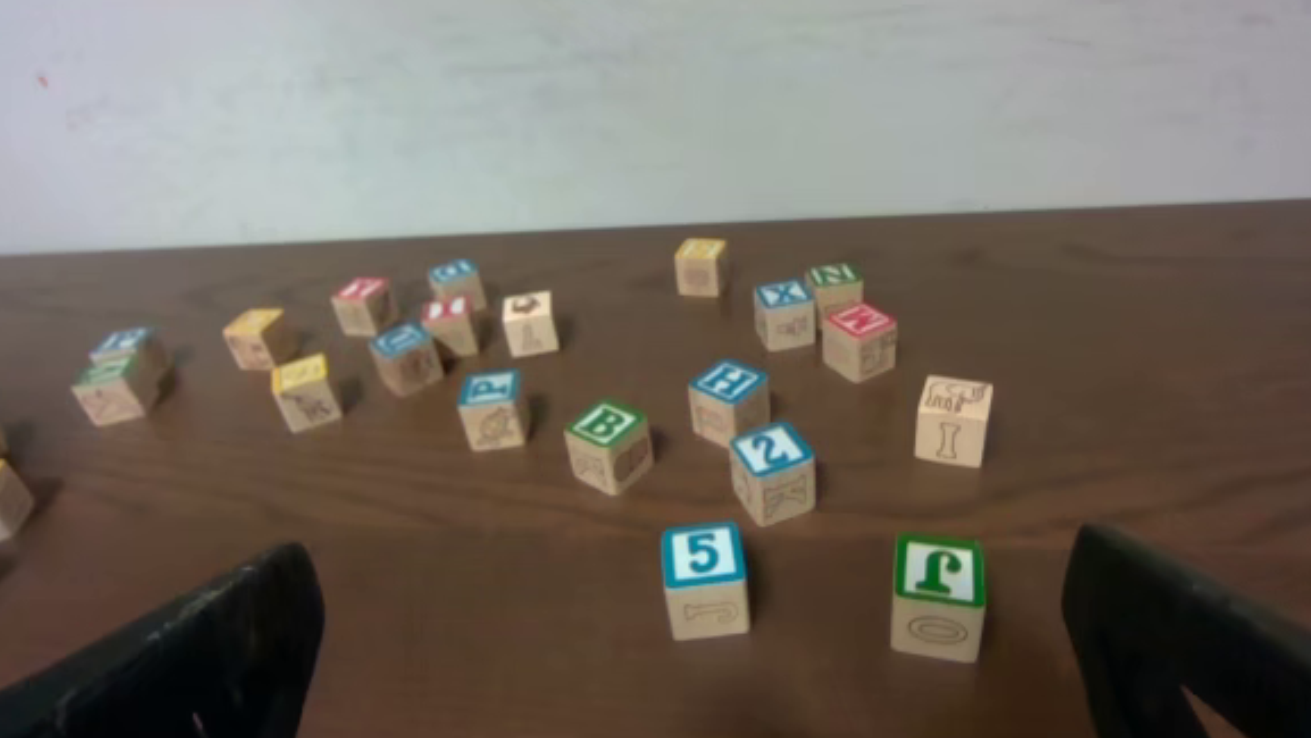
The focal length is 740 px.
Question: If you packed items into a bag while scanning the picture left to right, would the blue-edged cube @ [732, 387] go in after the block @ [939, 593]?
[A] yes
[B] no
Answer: B

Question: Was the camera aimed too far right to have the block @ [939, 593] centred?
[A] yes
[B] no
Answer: B

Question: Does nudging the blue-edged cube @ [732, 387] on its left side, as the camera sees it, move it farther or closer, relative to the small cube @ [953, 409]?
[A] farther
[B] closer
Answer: B

